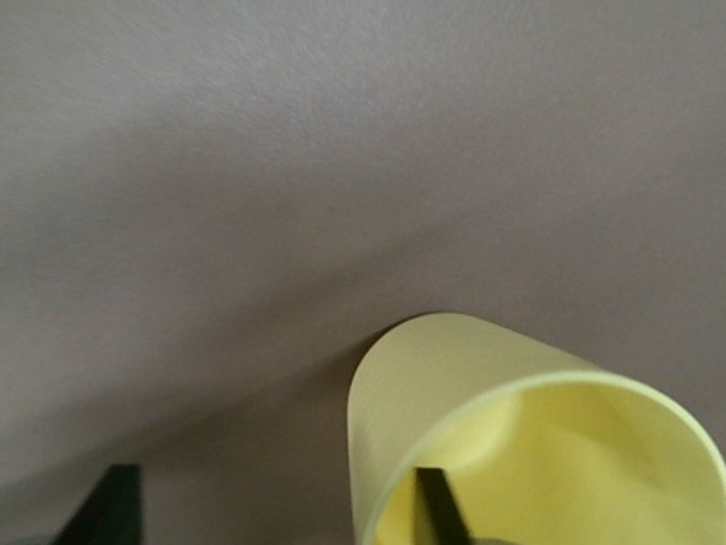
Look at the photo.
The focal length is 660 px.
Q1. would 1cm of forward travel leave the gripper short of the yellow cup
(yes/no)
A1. Yes.

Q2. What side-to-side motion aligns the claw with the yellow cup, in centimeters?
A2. Right: 8.1cm.

